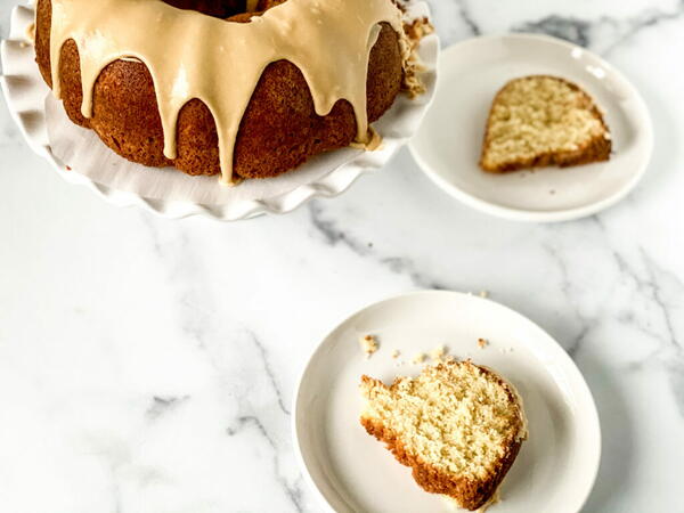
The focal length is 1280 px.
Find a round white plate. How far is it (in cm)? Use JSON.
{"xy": [538, 187], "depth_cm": 87.6}
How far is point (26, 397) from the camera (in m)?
0.780
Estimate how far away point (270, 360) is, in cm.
79.9
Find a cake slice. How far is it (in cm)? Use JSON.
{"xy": [543, 127], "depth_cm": 89.4}
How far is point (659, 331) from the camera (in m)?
0.820
